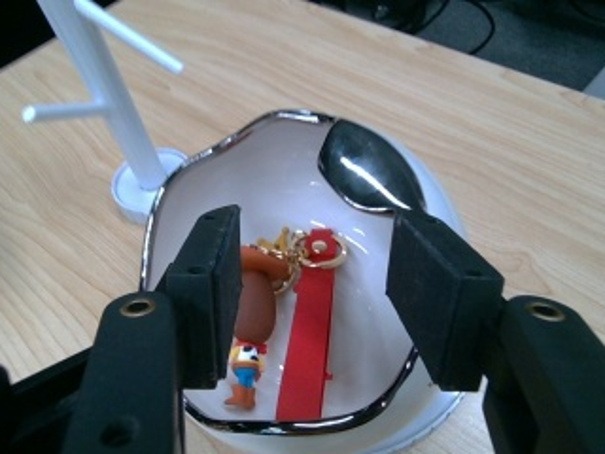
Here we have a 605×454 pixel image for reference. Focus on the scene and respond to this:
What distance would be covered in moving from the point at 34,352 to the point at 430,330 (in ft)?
0.79

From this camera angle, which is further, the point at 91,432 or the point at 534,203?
the point at 534,203

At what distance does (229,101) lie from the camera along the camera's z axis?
0.34 meters

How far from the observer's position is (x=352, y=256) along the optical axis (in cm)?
21.4

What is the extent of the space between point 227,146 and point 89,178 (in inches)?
6.88

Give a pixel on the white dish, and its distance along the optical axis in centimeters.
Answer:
(195, 171), 18.6 centimeters

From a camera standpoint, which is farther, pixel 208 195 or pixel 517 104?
pixel 517 104

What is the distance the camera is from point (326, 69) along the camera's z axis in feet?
1.17

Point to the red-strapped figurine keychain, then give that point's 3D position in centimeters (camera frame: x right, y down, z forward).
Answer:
(305, 328), at (0.1, 4.5, 18.4)

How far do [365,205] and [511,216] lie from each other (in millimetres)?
173

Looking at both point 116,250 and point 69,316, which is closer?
point 69,316

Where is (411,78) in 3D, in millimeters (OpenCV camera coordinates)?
(89, -122, 342)

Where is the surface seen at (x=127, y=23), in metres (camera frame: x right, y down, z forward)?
(-0.188, -0.218, 0.429)

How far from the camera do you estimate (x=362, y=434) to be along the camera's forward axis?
125mm

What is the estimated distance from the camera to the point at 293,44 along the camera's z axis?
38.1cm

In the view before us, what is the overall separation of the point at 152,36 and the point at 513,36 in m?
1.37

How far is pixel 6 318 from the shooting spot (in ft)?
0.80

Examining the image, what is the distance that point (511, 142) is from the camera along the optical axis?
295mm

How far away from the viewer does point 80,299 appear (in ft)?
0.82
